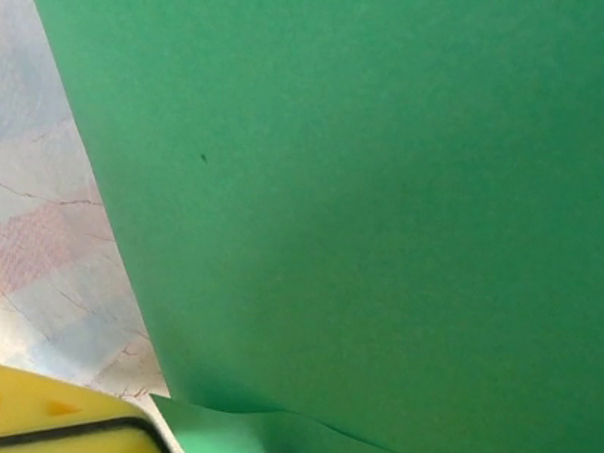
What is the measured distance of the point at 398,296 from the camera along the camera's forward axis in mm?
61

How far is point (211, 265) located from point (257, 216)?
0.046ft

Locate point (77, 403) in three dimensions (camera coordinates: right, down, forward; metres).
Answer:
(-0.035, 0.027, 0.087)

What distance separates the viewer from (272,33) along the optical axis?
5.8 centimetres

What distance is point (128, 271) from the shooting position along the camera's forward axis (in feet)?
0.32

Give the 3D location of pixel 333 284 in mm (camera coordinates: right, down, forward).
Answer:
(3, 7, 66)

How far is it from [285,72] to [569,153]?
1.08 inches

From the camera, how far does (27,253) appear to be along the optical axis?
12.4 cm

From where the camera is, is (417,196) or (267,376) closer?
(417,196)

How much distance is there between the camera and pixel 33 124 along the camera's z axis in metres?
0.10

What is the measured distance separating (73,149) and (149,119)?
0.02 m

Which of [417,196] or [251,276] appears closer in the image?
[417,196]

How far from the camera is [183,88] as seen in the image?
0.07 metres

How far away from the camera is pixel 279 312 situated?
0.07 metres

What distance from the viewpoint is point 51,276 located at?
0.398ft

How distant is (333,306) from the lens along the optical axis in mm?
67

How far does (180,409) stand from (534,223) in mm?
73

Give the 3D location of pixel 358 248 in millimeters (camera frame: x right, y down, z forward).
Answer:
(6, 2, 62)

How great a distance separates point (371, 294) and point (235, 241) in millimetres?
20

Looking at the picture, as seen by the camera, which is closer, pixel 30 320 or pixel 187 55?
pixel 187 55

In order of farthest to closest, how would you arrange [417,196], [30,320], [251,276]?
1. [30,320]
2. [251,276]
3. [417,196]

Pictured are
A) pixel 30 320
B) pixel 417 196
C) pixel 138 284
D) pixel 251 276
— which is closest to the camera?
pixel 417 196
